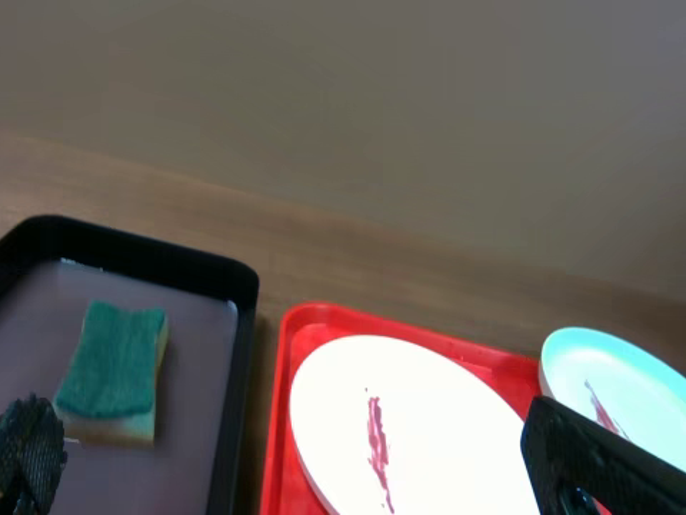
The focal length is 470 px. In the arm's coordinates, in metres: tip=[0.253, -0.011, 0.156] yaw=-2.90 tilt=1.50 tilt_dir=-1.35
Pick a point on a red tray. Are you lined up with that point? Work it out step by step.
Red tray: at (279, 415)
Spot straight below the gripper: below the picture
Gap right in the picture: about 0.038 m
Gap up in the picture: about 0.142 m
Picture right, in the arm's axes = (cos(yaw), sin(yaw)) = (cos(-2.90), sin(-2.90)) = (-0.971, -0.239)
Picture up, in the arm's axes = (-sin(yaw), cos(yaw)) = (0.239, -0.971)
Move = gap right * picture right + gap up * picture up = 0.038 * (-0.971, -0.239) + 0.142 * (0.239, -0.971) = (-0.003, -0.147) m
New position = tip + move = (0.253, -0.011) + (-0.003, -0.147) = (0.250, -0.158) m
Length of the move = sqrt((-0.003)^2 + (-0.147)^2) = 0.147 m
Lined up (within 0.02 m)? 0.147 >= 0.02, so no
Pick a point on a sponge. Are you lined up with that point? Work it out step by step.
Sponge: at (115, 374)
Spot straight below the gripper: below the picture
Gap right in the picture: about -0.066 m
Gap up in the picture: about 0.131 m
Picture right, in the arm's axes = (cos(yaw), sin(yaw)) = (cos(-2.90), sin(-2.90)) = (-0.971, -0.239)
Picture up, in the arm's axes = (-sin(yaw), cos(yaw)) = (0.239, -0.971)
Move = gap right * picture right + gap up * picture up = -0.066 * (-0.971, -0.239) + 0.131 * (0.239, -0.971) = (0.095, -0.111) m
New position = tip + move = (0.253, -0.011) + (0.095, -0.111) = (0.348, -0.122) m
Length of the move = sqrt(0.095^2 + (-0.111)^2) = 0.146 m
Lined up (within 0.02 m)? 0.146 >= 0.02, so no
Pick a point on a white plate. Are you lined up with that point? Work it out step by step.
White plate: at (435, 428)
Spot straight below the gripper: below the picture
Gap right in the picture: about 0.157 m
Gap up in the picture: about 0.165 m
Picture right, in the arm's axes = (cos(yaw), sin(yaw)) = (cos(-2.90), sin(-2.90)) = (-0.971, -0.239)
Picture up, in the arm's axes = (-sin(yaw), cos(yaw)) = (0.239, -0.971)
Move = gap right * picture right + gap up * picture up = 0.157 * (-0.971, -0.239) + 0.165 * (0.239, -0.971) = (-0.113, -0.198) m
New position = tip + move = (0.253, -0.011) + (-0.113, -0.198) = (0.140, -0.209) m
Length of the move = sqrt((-0.113)^2 + (-0.198)^2) = 0.228 m
Lined up (within 0.02 m)? 0.228 >= 0.02, so no
